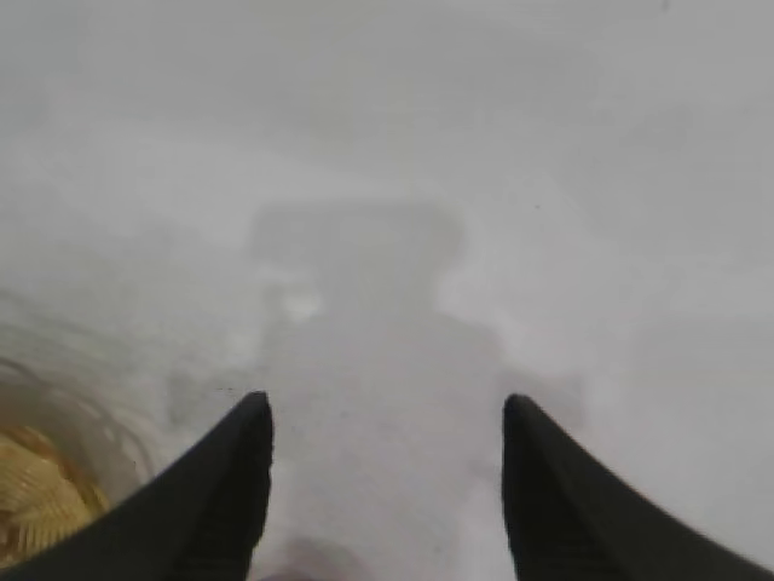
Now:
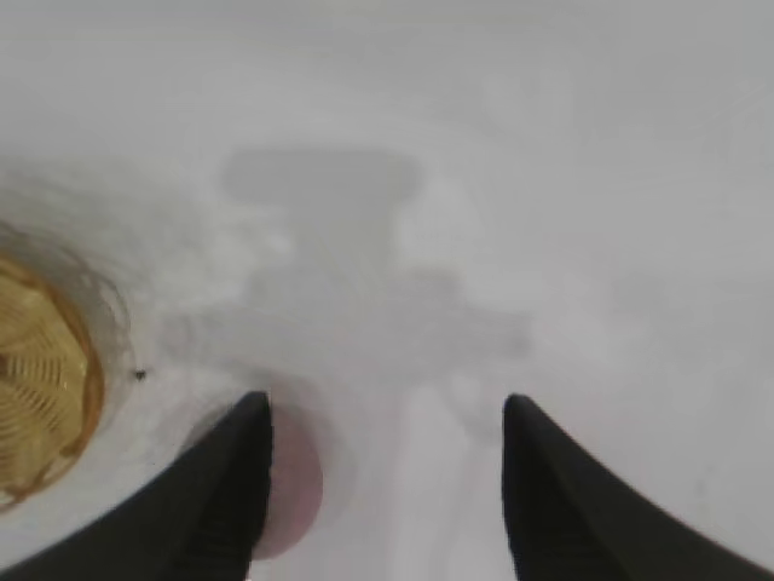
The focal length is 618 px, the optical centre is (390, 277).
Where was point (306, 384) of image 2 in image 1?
[347, 552]
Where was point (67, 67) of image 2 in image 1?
[99, 203]
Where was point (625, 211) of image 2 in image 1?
[713, 350]
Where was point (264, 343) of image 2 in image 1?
[300, 503]
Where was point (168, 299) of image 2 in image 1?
hidden
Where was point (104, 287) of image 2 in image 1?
[127, 440]
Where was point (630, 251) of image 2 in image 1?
[721, 396]
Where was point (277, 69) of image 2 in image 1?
[320, 201]
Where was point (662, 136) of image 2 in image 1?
[750, 265]
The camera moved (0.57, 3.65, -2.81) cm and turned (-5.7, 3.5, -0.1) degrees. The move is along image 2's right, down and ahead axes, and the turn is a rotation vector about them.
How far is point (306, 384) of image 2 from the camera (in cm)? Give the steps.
In image 1: (347, 552)
Lens distortion: small
With the camera's turn undone = (347, 552) rotated by (5.7, -3.5, 0.1) degrees = (311, 483)
Parallax in y = 483 - 384 = 99 px
Pixels from centre = 483 - 277 = 206 px
Depth = (focal length · move down - pixels from centre · move ahead) / parallax = (618 · 3.65 - 206 · (-2.81)) / 99 = (2255.7 - (-578.86)) / 99 = 2834.56 / 99 = 28.6 cm
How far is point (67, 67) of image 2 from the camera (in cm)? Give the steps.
In image 1: (99, 203)
Lens distortion: small
With the camera's turn undone = (99, 203) rotated by (5.7, -3.5, 0.1) degrees = (46, 136)
Parallax in y = 136 - 67 = 69 px
Pixels from centre = 136 - 277 = -141 px
Depth = (focal length · move down - pixels from centre · move ahead) / parallax = (618 · 3.65 - (-141) · (-2.81)) / 69 = (2255.7 - 396.21) / 69 = 1859.49 / 69 = 26.9 cm
